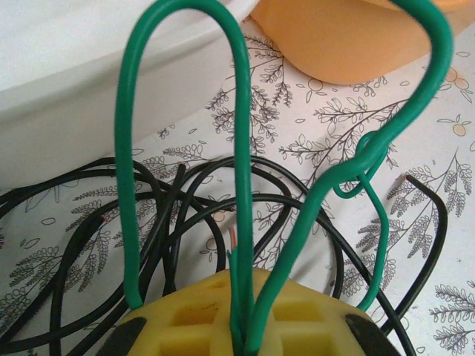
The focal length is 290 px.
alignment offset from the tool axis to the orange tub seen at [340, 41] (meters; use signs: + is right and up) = 0.043, 0.071
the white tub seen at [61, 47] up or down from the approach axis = up
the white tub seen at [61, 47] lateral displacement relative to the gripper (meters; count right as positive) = -0.097
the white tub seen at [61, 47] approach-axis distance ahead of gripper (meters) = 0.098
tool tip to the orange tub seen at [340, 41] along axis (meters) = 0.075
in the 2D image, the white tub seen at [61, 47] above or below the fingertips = above
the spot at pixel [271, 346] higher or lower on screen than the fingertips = lower
